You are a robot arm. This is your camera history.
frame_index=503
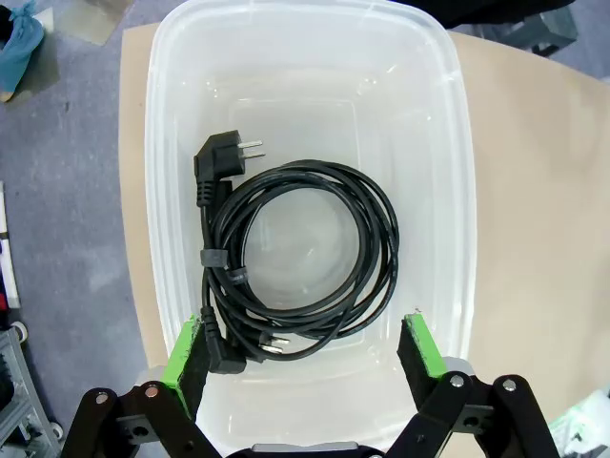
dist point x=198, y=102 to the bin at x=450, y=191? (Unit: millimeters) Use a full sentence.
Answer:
The 3D distance between point x=198, y=102 and the bin at x=450, y=191 comes to 214 mm.
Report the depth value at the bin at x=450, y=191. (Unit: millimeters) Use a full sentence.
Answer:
Relative to the camera, the bin at x=450, y=191 sits at a depth of 232 mm.
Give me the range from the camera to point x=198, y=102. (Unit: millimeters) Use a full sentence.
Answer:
The z-distance from the camera to point x=198, y=102 is 270 mm.
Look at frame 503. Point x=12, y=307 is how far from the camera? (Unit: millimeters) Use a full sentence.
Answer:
In camera coordinates, point x=12, y=307 has a depth of 1001 mm.
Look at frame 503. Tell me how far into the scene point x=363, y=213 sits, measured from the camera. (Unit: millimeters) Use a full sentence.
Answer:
The camera sees point x=363, y=213 at a depth of 290 mm.
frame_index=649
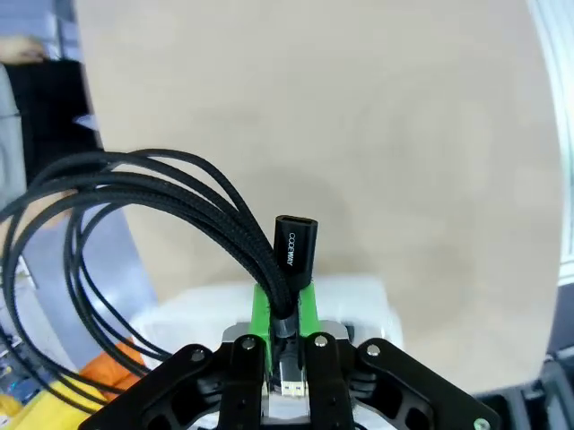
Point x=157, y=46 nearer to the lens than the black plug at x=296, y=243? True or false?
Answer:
False.
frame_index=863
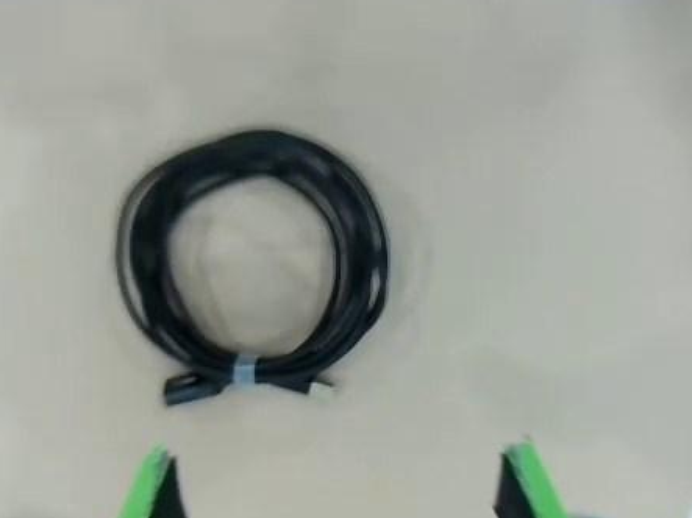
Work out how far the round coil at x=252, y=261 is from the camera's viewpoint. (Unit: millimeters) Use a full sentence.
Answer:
The camera's distance to the round coil at x=252, y=261 comes out to 298 mm.
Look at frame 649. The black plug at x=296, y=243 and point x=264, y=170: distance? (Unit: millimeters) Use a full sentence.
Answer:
The straight-line distance between the black plug at x=296, y=243 and point x=264, y=170 is 252 mm.
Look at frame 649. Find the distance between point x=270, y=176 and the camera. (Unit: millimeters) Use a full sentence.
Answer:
From where the picture was taken, point x=270, y=176 is about 374 mm away.
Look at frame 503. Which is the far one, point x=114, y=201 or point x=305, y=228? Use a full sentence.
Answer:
Comparing point x=305, y=228 and point x=114, y=201, the more distant object is point x=114, y=201.
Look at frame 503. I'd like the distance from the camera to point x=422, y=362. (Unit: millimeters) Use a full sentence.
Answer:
By my estimate, point x=422, y=362 is 109 mm from the camera.
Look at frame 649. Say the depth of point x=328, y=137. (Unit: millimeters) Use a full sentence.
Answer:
The camera is separated from point x=328, y=137 by 340 mm.
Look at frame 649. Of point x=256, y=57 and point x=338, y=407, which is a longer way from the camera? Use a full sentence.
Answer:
Of point x=256, y=57 and point x=338, y=407, the camera is farther from point x=256, y=57.
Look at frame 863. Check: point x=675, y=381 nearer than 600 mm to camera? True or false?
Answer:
True.
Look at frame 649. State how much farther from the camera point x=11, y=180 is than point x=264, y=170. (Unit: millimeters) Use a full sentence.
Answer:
Behind point x=264, y=170, at a greater camera distance, sits point x=11, y=180, by 106 mm.
